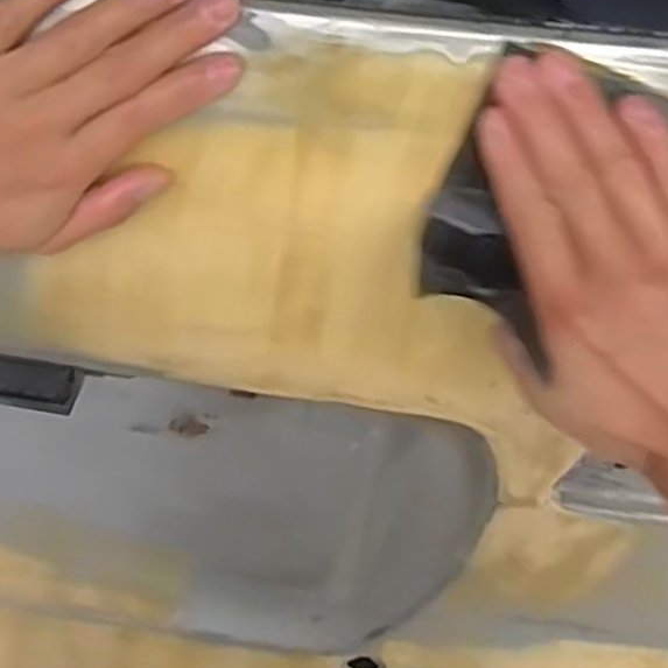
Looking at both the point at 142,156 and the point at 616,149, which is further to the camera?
the point at 142,156

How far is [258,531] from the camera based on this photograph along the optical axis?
0.61 metres

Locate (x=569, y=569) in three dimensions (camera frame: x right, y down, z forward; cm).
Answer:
(14.9, 15.0, 54.5)

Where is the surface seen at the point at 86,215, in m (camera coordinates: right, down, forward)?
(-0.109, -0.052, 0.362)

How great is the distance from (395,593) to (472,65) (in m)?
0.39

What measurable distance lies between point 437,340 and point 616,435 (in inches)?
4.01

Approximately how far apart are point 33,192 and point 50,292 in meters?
0.09

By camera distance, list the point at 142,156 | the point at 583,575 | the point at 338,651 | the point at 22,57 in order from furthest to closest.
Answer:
1. the point at 338,651
2. the point at 583,575
3. the point at 142,156
4. the point at 22,57

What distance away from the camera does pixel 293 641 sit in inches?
25.12

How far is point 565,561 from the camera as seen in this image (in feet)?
1.77

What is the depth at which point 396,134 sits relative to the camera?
349mm

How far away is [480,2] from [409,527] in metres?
0.35

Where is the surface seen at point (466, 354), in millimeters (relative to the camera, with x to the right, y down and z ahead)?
(65, 11, 420)

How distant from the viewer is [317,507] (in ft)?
1.94

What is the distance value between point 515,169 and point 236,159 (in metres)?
0.12

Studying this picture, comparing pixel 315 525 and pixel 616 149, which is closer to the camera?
pixel 616 149

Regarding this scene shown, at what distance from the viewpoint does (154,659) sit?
678mm

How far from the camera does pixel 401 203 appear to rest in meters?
0.37

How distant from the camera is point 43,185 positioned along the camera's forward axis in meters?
0.34

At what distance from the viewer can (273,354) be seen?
0.44 m

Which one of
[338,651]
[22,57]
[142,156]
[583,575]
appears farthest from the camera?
[338,651]

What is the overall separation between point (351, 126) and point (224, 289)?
107 mm

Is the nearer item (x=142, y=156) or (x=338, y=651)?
(x=142, y=156)
